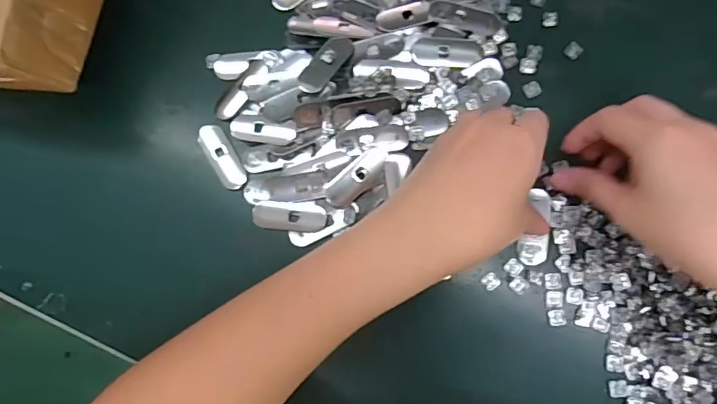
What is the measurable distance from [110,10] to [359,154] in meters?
0.214

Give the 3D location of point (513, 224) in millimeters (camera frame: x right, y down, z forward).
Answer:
(82, 12, 270)

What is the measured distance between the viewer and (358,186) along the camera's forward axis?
345 mm

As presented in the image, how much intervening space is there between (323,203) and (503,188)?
0.131m

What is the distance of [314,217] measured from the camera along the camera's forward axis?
34.6 centimetres

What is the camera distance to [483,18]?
356 mm

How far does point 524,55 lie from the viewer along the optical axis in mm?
353

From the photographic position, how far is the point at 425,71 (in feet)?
1.146

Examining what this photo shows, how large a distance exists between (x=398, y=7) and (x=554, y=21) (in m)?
0.108

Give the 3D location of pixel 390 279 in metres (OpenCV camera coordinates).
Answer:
(0.017, 0.041, 0.266)

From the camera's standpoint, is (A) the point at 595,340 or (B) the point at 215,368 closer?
(B) the point at 215,368

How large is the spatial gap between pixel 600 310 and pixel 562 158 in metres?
0.101

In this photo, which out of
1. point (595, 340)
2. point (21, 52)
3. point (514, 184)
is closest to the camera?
point (514, 184)

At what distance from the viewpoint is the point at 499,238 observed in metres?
0.265

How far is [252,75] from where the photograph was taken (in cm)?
35.8

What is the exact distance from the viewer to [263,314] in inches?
10.92

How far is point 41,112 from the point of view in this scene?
0.373 meters

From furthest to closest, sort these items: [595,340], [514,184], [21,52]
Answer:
1. [595,340]
2. [21,52]
3. [514,184]

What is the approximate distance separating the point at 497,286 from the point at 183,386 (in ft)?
0.661

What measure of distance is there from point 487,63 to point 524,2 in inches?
2.09

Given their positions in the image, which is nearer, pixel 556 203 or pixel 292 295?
pixel 292 295

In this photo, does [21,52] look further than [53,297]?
No

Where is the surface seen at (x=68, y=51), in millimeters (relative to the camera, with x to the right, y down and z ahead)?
(-187, -97, 321)
